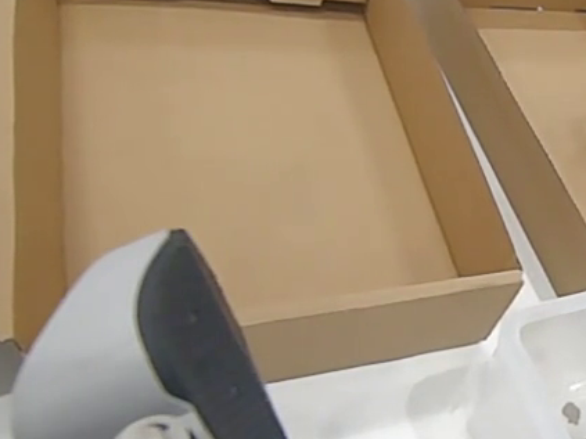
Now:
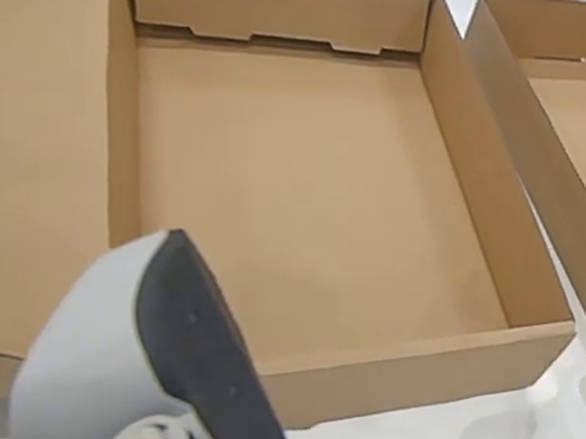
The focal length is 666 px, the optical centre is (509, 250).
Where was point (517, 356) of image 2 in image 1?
[466, 307]
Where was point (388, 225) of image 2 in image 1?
[332, 180]
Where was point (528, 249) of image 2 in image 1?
[474, 199]
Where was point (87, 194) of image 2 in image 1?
out of view
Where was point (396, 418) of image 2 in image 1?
[342, 377]
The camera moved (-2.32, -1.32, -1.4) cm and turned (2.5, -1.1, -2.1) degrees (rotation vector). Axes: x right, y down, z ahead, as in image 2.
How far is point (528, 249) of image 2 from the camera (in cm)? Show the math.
Same point in image 1: (474, 199)
Lens distortion: small
Without the rotation = (474, 199) rotated by (-2.5, 1.1, 2.1) degrees = (488, 227)
Shift in x = 488 − 528 = -40 px
Pixels from centre = 488 − 509 = -21 px
Depth = (focal length × move right − pixels from centre × move ahead) / shift = (666 × (-2.32) − (-21) × (-1.4)) / (-40) = (-1545.12 − 29.4) / (-40) = -1574.52 / (-40) = 39.4 cm
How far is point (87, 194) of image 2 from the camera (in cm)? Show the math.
Same point in image 1: out of view, so can't triangulate
Depth by eye ≈ 30.1 cm
